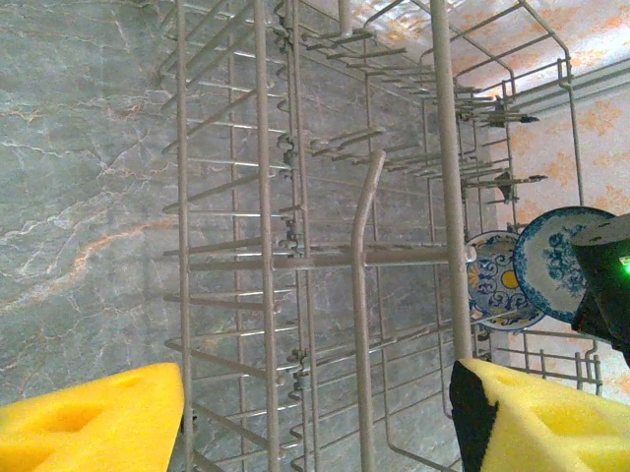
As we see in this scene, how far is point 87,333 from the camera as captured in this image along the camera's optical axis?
25.3cm

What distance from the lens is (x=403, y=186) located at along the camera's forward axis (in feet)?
1.661

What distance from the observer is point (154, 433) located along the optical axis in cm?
8.0

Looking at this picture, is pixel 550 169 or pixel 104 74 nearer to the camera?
pixel 104 74

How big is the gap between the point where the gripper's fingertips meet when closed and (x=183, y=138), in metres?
0.190

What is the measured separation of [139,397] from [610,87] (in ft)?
2.552

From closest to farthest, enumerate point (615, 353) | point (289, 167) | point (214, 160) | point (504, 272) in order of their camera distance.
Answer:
1. point (214, 160)
2. point (289, 167)
3. point (504, 272)
4. point (615, 353)

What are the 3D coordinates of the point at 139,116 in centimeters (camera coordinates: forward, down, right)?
(29.0, -9.1, -12.9)

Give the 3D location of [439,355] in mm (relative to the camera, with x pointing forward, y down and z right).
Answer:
(523, 161, 175)

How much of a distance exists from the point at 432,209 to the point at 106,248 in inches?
16.58

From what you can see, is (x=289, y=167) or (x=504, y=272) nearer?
(x=289, y=167)

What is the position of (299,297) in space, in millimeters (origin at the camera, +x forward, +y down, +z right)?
(368, 58, -10)

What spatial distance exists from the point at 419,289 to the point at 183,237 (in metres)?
0.359

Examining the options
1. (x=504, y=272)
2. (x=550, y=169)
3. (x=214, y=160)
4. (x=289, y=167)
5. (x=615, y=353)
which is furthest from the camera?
(x=550, y=169)

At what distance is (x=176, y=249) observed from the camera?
0.982 ft

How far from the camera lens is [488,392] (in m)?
0.074

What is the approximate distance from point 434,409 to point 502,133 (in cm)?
53.7

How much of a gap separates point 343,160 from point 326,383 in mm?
238

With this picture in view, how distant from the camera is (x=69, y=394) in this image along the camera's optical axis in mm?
74

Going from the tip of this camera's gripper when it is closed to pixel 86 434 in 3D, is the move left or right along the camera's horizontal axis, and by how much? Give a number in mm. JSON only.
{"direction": "left", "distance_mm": 37}

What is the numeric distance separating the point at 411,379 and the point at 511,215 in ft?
1.366

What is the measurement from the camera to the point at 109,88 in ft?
0.914

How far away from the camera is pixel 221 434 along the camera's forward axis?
1.008ft

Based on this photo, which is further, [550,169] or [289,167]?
[550,169]

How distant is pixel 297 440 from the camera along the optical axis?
346 mm

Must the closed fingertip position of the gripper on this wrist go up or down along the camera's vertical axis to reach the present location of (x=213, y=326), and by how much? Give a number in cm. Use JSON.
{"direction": "down", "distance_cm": 3.8}

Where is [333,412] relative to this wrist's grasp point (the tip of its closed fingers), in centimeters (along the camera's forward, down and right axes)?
(29.2, 14.1, 2.2)
